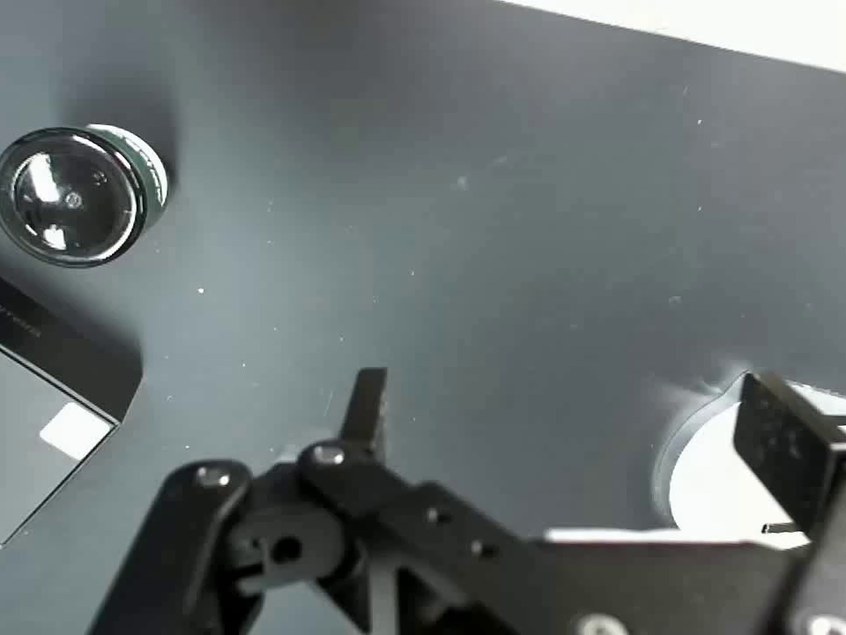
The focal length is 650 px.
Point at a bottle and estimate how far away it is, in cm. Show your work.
Pixel: (70, 198)
Endpoints: (75, 127), (84, 267)
Apparent span = sqrt((84 - 75)^2 + (267 - 127)^2) = 140 px
Actual span: about 6.2 cm
Depth = focal length * actual span / apparent span = 650 * 6.2 / 140 = 28.8 cm
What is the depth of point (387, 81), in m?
0.420
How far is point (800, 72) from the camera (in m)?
0.498
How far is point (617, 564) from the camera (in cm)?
9.1
